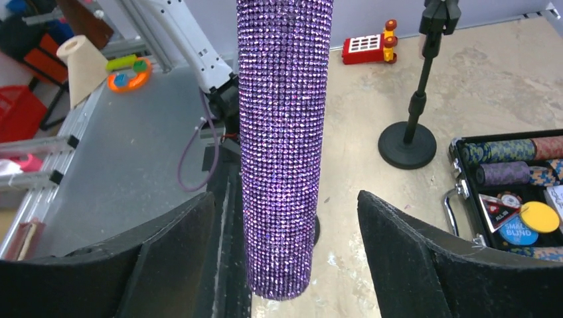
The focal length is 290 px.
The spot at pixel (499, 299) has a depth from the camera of 5.2 cm.
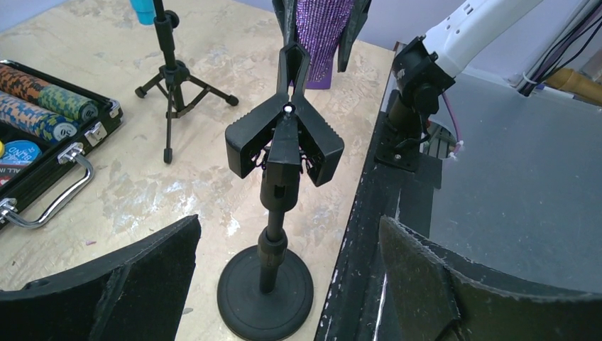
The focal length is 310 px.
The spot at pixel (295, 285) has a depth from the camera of 35.3 cm.
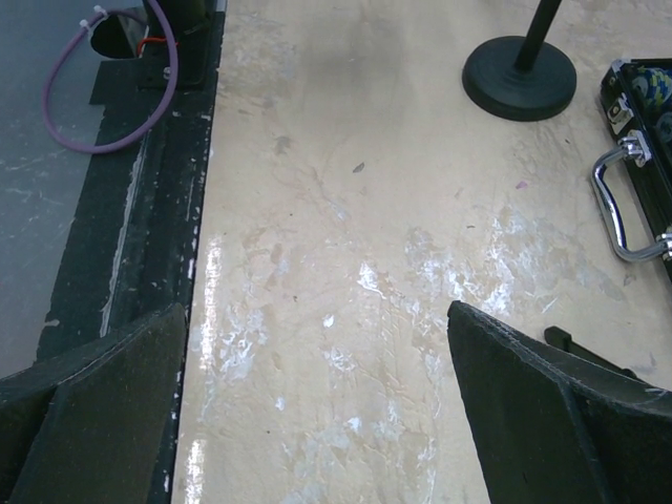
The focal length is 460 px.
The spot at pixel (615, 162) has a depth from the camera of 39.8 cm.
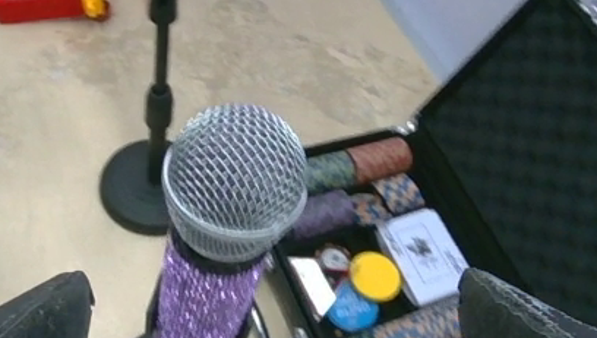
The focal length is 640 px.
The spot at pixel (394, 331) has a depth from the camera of 55.7 cm.
